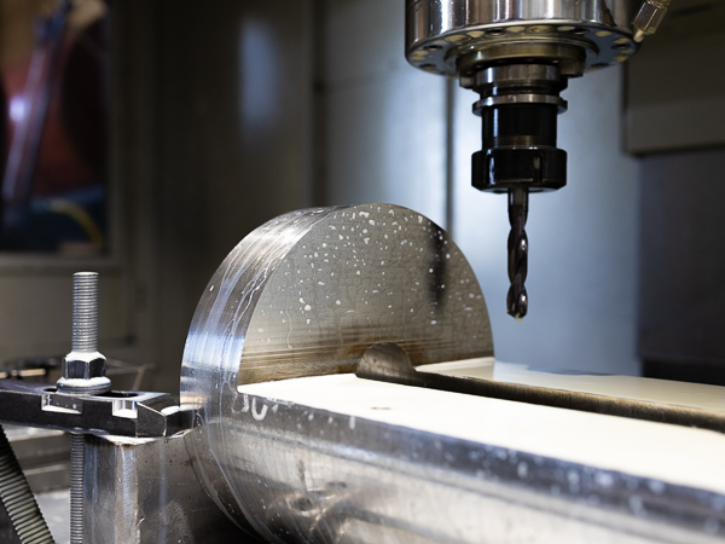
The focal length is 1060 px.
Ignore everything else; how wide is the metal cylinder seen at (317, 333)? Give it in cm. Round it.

Approx. 21 cm

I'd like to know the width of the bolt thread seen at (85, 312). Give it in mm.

Approx. 15 mm

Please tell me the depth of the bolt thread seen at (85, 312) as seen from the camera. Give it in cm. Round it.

Approx. 66 cm

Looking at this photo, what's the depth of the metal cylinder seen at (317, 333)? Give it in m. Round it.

Approx. 0.65 m

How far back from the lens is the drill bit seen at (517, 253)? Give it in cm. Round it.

Approx. 68 cm

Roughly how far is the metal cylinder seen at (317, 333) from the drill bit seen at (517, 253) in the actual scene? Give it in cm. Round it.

Approx. 14 cm

